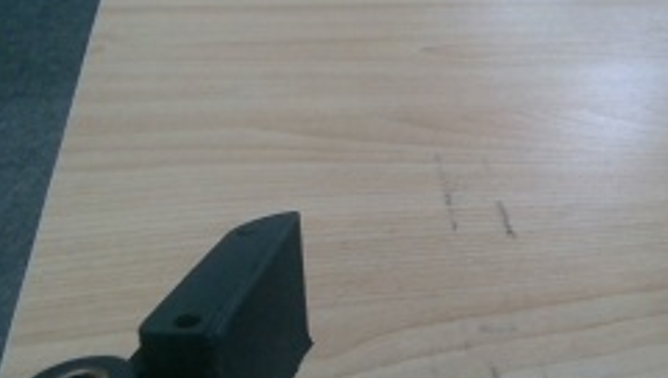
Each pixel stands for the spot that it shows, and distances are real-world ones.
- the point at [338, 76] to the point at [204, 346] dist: 0.242 metres.
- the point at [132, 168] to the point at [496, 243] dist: 0.148 metres.
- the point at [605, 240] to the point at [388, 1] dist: 0.194 metres.
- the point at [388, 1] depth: 0.351 metres.
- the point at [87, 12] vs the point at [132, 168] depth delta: 1.201 metres.
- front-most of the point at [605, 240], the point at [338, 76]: The point at [605, 240].
